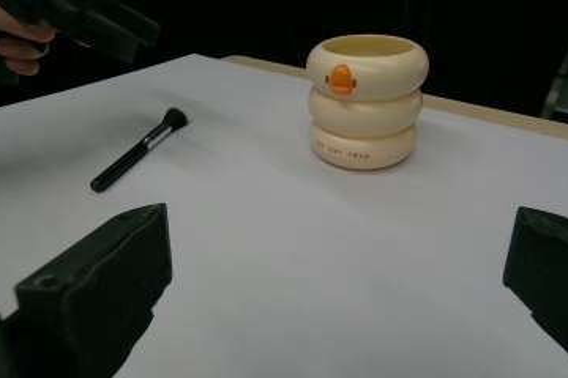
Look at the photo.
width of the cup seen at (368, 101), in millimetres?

96 millimetres

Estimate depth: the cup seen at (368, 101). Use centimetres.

27.0 centimetres

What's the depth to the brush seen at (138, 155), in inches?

13.5 inches

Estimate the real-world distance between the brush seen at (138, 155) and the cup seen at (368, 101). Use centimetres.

23.2 centimetres

